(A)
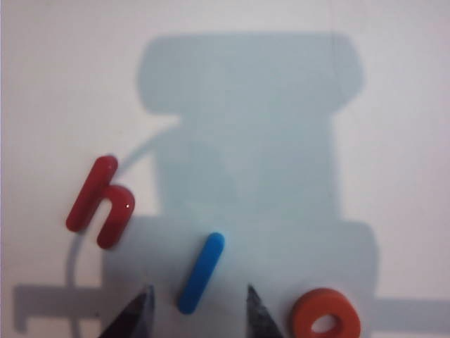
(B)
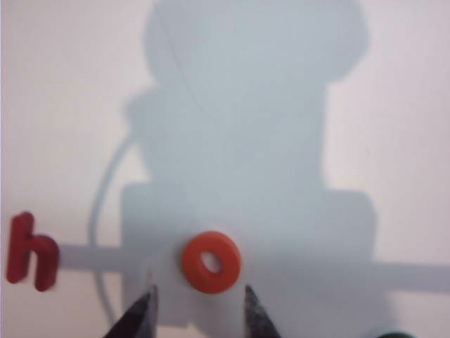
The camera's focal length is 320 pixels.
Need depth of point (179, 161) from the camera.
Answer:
Its depth is about 13.0 centimetres.
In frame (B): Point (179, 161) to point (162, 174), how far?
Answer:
Estimated: 0.9 centimetres.
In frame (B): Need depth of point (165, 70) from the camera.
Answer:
12.5 centimetres, roughly.
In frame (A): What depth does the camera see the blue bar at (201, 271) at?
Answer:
12.2 centimetres from the camera.
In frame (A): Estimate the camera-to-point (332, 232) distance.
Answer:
Looks like 12.2 centimetres.
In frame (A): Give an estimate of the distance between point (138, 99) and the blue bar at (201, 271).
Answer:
Around 7.0 centimetres.
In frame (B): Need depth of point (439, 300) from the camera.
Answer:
Estimated at 12.8 centimetres.
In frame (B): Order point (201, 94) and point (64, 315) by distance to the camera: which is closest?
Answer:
Point (201, 94) is in front.
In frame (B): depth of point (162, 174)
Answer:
Depth: 13.1 centimetres.
